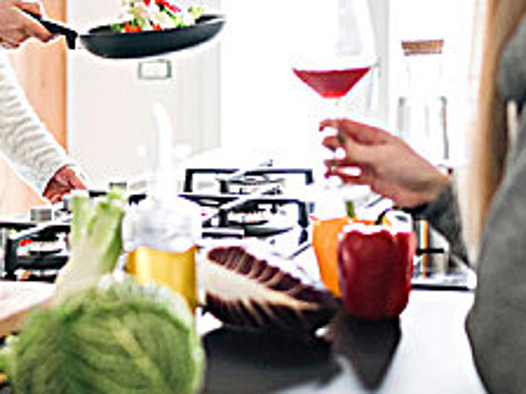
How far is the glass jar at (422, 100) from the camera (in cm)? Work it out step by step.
Endpoints: (432, 38), (435, 162)
Real size ≈ 18.6 cm
Apparent size = √((435 - 432)² + (162 - 38)²) = 124 px
Focal length ≈ 1220 px
Depth = focal length × real size / apparent size = 1220 × 18.6 / 124 = 183.0 cm
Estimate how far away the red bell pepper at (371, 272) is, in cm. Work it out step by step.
Endpoints: (375, 224), (375, 321)
Real size ≈ 11.9 cm
Apparent size = 321 - 224 = 97 px
Depth = focal length × real size / apparent size = 1220 × 11.9 / 97 = 149.7 cm
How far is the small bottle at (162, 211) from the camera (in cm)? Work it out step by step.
Endpoints: (156, 103), (194, 317)
Real size ≈ 25.9 cm
Apparent size = √((194 - 156)² + (317 - 103)²) = 217 px
Depth = focal length × real size / apparent size = 1220 × 25.9 / 217 = 145.6 cm
